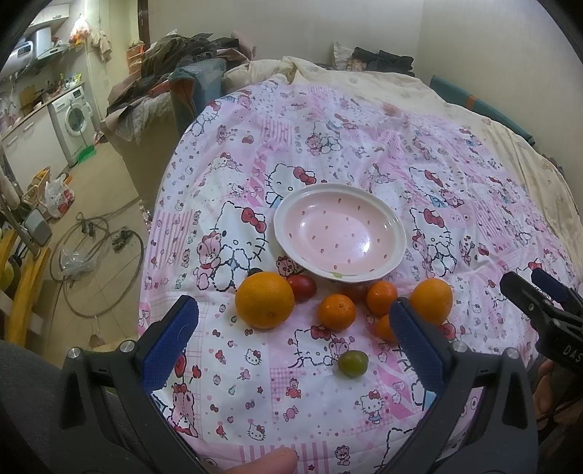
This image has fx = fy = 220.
need distance the spot at pixel (419, 366) to the spot at pixel (173, 265)
(Unit: meters) Round it. Leave out the unit.
Answer:
0.31
In terms of distance from the camera, by what margin does the spot at pixel (173, 265) exceed the spot at pixel (321, 311)? (Unit: meters) Round it. Leave out the unit.
Answer:
0.05
which of the spot at pixel (245, 188) and the spot at pixel (284, 282) does the camera see from farther away
Answer:
spot at pixel (245, 188)
distance camera the spot at pixel (240, 63)
(Unit: meters) Round it. Leave out the unit.
Answer:
0.73
Between the spot at pixel (121, 145) and the spot at pixel (245, 188), what's the distance? (Unit: meters) Round it. Leave out the unit.
Answer:
0.67
how far away is the spot at pixel (321, 311) from the spot at pixel (240, 63)
(Unit: meters) Round it. Leave out the unit.
Answer:
0.98
